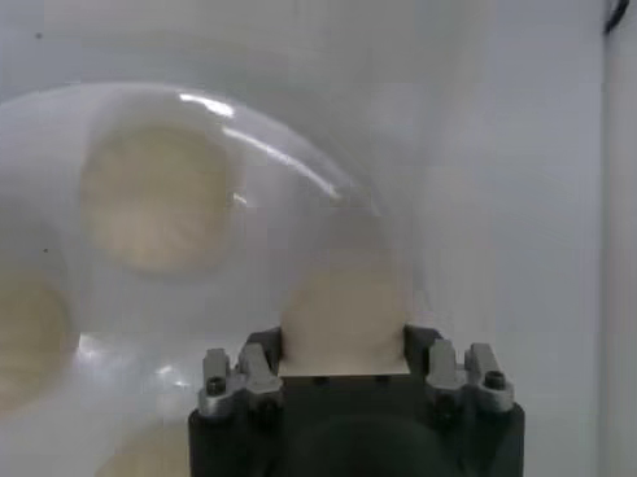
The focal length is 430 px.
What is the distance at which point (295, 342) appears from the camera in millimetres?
226

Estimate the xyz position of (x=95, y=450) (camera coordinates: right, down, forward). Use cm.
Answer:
(-12.8, 12.1, 24.5)

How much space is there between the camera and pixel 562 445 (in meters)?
0.307

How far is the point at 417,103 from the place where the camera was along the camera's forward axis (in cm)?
30.0

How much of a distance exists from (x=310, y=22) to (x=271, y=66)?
0.138 feet

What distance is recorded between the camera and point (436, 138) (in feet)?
0.989

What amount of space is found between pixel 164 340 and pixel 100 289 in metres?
0.047

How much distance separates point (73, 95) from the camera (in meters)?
0.233

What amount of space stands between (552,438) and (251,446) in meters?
0.274

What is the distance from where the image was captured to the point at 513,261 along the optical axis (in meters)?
0.307

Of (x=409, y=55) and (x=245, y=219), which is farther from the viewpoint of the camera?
(x=409, y=55)

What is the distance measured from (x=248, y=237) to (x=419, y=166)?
12.8 cm

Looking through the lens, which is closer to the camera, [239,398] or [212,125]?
[239,398]

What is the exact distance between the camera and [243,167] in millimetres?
259

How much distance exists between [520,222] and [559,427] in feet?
0.510

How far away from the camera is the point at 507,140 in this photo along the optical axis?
31.3 centimetres

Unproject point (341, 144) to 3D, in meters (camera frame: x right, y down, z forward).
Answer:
(0.016, -0.063, 0.288)

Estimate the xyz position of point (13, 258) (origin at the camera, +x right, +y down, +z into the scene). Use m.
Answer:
(-0.168, 0.011, 0.239)

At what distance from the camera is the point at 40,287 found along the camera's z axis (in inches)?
9.54

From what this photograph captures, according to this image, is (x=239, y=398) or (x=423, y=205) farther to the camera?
(x=423, y=205)

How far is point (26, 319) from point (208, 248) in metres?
0.105

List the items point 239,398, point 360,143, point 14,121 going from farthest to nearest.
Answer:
point 360,143 → point 14,121 → point 239,398

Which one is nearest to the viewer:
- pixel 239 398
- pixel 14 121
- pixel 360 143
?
pixel 239 398
